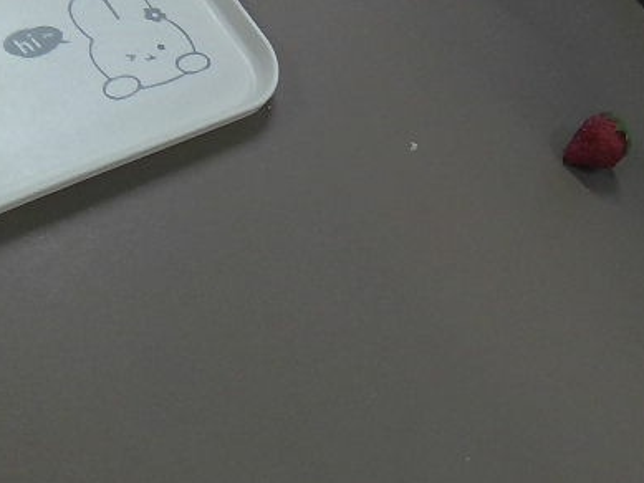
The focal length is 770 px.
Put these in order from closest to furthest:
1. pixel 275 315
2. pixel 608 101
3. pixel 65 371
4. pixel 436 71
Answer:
1. pixel 65 371
2. pixel 275 315
3. pixel 436 71
4. pixel 608 101

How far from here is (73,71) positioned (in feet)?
1.202

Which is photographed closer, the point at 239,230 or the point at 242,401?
the point at 242,401

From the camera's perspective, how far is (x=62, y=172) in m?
0.339

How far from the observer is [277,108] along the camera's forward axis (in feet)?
1.319

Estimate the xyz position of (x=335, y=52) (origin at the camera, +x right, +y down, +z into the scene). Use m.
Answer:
(0.007, -0.105, 0.437)

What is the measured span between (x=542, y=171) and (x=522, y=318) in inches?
4.01

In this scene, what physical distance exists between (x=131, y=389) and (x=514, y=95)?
0.970 feet

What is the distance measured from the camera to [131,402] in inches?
11.93

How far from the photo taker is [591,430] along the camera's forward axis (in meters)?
0.376

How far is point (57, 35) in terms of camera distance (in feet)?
1.224

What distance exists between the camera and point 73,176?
334 mm

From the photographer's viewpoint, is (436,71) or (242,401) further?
(436,71)

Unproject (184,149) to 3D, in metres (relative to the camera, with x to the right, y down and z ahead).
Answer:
(-0.065, -0.043, 0.369)

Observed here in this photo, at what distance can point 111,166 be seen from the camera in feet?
1.127

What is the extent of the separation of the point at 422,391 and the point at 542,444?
65mm

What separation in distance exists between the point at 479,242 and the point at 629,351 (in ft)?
0.330

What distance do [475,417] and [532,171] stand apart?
0.161 m

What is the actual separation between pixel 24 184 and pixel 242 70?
12.9 cm

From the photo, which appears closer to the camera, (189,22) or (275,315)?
(275,315)

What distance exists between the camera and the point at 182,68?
1.280ft

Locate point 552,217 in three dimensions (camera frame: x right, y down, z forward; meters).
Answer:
(0.130, -0.013, 0.437)

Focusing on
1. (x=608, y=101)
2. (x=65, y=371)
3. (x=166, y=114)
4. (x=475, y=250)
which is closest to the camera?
(x=65, y=371)
